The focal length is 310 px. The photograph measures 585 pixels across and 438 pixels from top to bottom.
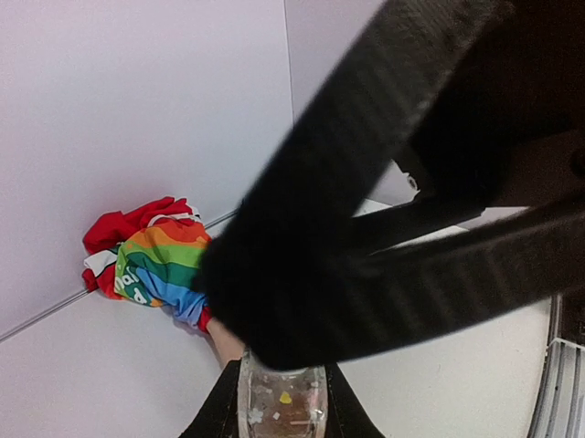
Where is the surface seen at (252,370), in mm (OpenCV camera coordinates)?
(-9, 42, 77)

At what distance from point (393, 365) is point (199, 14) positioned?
750 millimetres

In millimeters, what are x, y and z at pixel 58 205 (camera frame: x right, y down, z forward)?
(-425, -14, 478)

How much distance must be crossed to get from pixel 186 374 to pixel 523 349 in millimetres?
472

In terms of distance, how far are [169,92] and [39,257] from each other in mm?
427

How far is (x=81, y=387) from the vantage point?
0.33 m

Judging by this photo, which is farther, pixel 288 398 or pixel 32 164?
pixel 32 164

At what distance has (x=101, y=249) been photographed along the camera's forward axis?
1.746ft

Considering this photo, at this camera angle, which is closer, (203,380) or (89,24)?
(203,380)

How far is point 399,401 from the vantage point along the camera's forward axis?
30.5cm

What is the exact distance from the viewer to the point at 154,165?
24.24 inches

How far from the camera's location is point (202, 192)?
732 mm

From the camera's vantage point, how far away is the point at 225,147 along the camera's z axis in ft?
2.45

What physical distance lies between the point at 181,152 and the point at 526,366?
74.7 centimetres

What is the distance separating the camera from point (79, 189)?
50.5 cm

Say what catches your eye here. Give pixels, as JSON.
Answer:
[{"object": "small clear bottle", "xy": [281, 406]}]

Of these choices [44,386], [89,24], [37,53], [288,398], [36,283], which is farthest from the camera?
[36,283]

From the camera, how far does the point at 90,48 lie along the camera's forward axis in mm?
438
